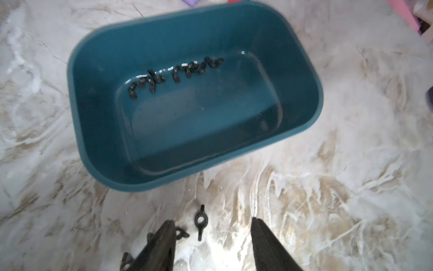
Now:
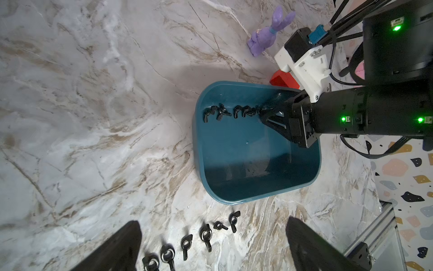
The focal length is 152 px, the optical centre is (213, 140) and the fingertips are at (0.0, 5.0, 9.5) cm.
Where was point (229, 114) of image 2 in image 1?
[164, 80]
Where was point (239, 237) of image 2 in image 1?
[220, 247]
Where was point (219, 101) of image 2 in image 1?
[146, 68]
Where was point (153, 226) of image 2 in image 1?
[78, 248]
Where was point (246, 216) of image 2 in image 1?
[225, 212]
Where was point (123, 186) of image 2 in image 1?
[34, 202]
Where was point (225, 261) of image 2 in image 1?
out of view
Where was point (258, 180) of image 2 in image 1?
[226, 153]
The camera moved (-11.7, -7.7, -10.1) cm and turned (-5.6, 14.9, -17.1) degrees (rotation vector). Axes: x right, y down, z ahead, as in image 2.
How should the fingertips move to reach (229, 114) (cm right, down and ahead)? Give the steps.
In image 1: (164, 80)
Lens distortion: small
Corrected for the turn = (164, 80) rotated by (5.6, -14.9, 17.1) degrees = (139, 33)
Shift in x = 139 − 229 = -90 px
Pixels from centre = 139 − 213 = -74 px
Depth = (focal length × move right − pixels from centre × move ahead) / shift = (152 × (-11.7) − (-74) × (-10.1)) / (-90) = (-1778.4 − 747.4) / (-90) = -2525.8 / (-90) = 28.1 cm
Right of the camera ≈ 2.9 cm
Down from the camera ≈ -4.5 cm
From the fingertips = (right, down, depth) − fingertips = (2.9, -4.5, 28.1) − (0.0, 5.0, 9.5) = (2.9, -9.5, 18.6) cm
Between the fingers? no
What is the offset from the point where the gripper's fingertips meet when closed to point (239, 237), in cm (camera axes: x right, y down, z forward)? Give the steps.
In image 1: (220, 247)
Lens distortion: small
Corrected for the turn = (220, 247) rotated by (5.6, -14.9, 17.1) degrees = (152, 222)
Shift in x = 152 − 239 = -87 px
Pixels from centre = 152 − 213 = -61 px
Depth = (focal length × move right − pixels from centre × move ahead) / shift = (152 × (-11.7) − (-61) × (-10.1)) / (-87) = (-1778.4 − 616.1) / (-87) = -2394.5 / (-87) = 27.5 cm
Right of the camera ≈ 4.7 cm
Down from the camera ≈ 16.3 cm
From the fingertips = (right, down, depth) − fingertips = (4.7, 16.3, 27.5) − (0.0, 5.0, 9.5) = (4.7, 11.3, 18.0) cm
Between the fingers? no
